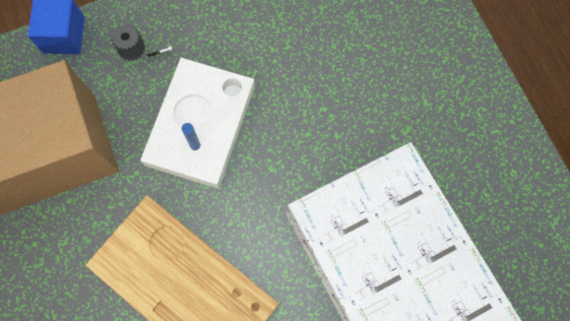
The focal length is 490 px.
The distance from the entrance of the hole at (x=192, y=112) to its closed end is 0.007 m.
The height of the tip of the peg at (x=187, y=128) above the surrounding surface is 0.045 m.
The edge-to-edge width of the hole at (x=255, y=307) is 0.008 m.
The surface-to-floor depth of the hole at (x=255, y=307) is 0.010 m.
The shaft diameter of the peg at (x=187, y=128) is 0.011 m.
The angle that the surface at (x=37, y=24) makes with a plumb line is 90°.
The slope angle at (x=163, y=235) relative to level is 0°.
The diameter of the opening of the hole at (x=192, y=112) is 0.037 m.
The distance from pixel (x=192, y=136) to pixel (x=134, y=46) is 0.128 m.
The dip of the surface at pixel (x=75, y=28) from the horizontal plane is 90°.
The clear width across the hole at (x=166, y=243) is 0.031 m.
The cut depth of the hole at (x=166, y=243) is 0.003 m.
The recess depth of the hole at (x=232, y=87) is 0.016 m.
